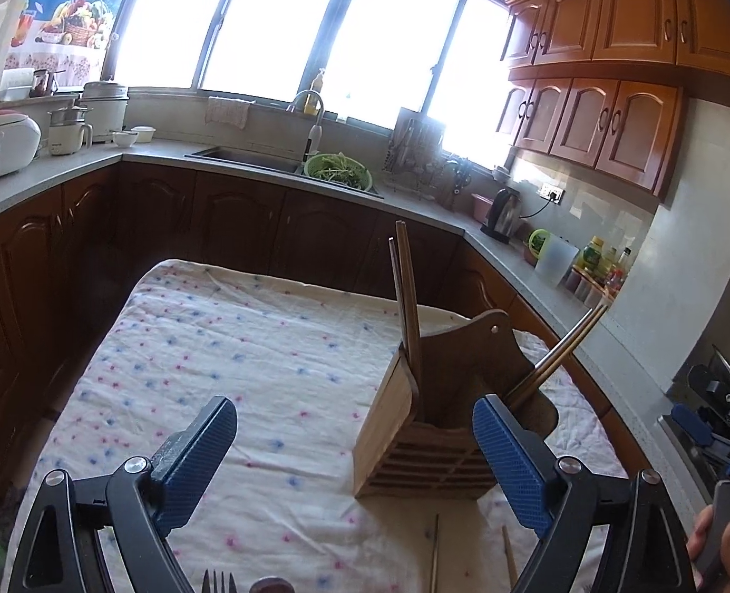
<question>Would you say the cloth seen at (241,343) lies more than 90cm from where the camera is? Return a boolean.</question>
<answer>false</answer>
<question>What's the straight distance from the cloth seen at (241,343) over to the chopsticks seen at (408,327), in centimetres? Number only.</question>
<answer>24.1</answer>
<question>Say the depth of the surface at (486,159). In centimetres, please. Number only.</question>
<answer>181.9</answer>
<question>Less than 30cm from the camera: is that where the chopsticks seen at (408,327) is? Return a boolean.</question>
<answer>true</answer>
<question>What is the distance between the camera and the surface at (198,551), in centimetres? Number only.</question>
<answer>16.2</answer>
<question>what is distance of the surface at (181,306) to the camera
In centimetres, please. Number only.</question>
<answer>39.9</answer>
